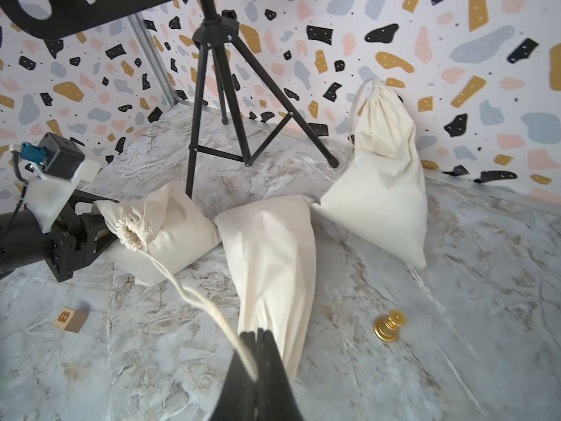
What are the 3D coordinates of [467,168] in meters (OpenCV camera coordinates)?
(0.351, -0.073, 0.485)

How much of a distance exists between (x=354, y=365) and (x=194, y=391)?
0.742 ft

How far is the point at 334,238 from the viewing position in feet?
1.435

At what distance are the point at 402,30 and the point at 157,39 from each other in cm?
61.6

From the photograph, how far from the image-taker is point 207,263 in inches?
16.89

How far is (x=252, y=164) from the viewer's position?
0.555m

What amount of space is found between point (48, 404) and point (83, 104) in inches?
24.61

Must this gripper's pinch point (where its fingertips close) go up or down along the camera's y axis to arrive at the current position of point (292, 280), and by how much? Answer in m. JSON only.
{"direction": "down", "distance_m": 0.028}

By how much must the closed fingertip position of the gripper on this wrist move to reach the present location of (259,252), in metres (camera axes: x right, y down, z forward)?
(-0.021, 0.003, 0.227)

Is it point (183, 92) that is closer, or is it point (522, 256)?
point (522, 256)

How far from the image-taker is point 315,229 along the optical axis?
44.8 centimetres

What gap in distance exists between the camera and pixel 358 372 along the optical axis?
328 millimetres

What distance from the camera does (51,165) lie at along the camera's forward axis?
0.717ft

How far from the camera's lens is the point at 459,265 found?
0.394m

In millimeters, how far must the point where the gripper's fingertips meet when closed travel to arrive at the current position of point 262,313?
189

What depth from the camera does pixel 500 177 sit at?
0.466m

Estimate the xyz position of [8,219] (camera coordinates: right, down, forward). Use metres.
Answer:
(-0.280, 0.008, 0.215)

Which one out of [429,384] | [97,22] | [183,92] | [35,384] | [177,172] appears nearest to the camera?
[97,22]

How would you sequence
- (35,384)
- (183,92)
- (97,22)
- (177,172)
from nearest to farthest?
(97,22) < (35,384) < (177,172) < (183,92)

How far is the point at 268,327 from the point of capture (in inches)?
10.41

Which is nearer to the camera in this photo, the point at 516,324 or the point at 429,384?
the point at 429,384

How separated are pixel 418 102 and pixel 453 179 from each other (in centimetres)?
15.9

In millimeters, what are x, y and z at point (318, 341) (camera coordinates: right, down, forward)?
(52, 177, 350)

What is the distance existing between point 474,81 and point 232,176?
44.7cm

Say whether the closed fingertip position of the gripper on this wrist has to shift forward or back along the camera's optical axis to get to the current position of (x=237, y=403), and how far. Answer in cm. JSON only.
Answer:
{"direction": "back", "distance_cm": 3.5}

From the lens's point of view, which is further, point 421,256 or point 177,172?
point 177,172

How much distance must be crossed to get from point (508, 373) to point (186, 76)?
86.5cm
